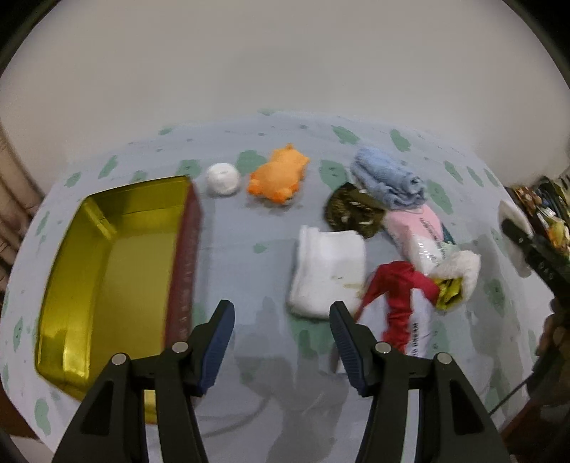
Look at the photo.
Estimate the camera's range to the folded white cloth at (330, 271). ~7.3in.
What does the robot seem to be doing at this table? It seems to be picking up or sorting the soft, crumpled items on the table.
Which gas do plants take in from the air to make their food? Carbon dioxide
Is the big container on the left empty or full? Empty
Find the distance between the orange toy at (280, 176) and the camera. ~8.9in.
Could you estimate how far the spot at (136, 157) is from the camera? ~12.7in.
Depth reading at the white ball at (223, 178)? ~9.6in.
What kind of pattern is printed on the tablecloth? Scattered green leaves
